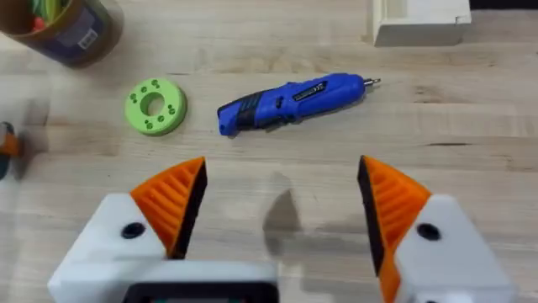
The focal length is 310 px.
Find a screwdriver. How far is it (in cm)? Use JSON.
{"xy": [289, 100], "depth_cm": 40.4}
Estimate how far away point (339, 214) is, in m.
0.400
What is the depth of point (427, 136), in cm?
41.0
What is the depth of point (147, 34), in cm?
51.1
